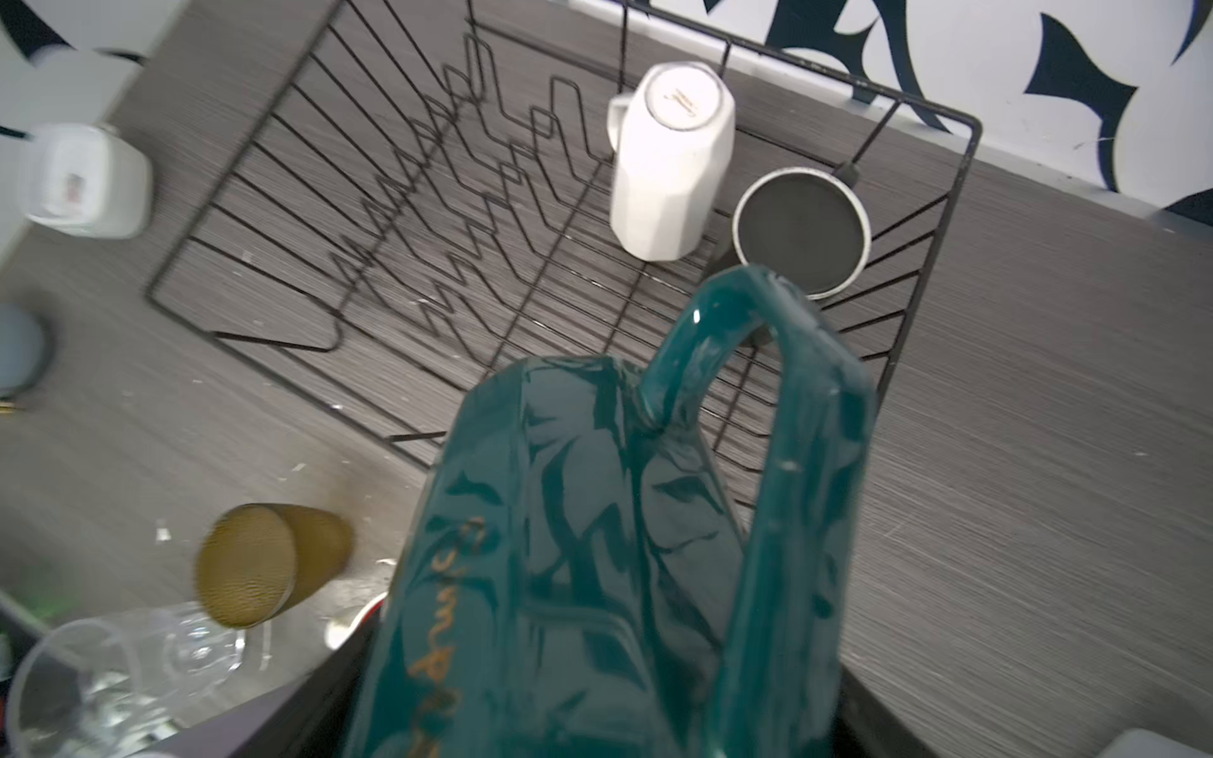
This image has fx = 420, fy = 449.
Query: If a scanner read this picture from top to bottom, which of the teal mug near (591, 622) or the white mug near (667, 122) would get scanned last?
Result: The teal mug
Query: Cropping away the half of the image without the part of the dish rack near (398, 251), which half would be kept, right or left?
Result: Left
